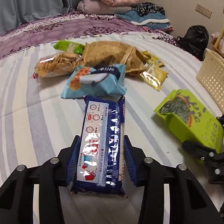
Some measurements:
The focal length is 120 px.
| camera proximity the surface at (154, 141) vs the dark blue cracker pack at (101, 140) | The dark blue cracker pack at (101, 140). |
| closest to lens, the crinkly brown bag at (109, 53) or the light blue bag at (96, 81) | The light blue bag. |
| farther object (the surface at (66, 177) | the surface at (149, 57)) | The surface at (149, 57). |
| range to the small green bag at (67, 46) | 8.5 in. |
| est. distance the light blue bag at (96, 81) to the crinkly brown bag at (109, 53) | 3.0 in. |
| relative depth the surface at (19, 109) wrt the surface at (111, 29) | -20.2 in. |
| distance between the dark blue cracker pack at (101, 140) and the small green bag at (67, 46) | 8.5 in. |
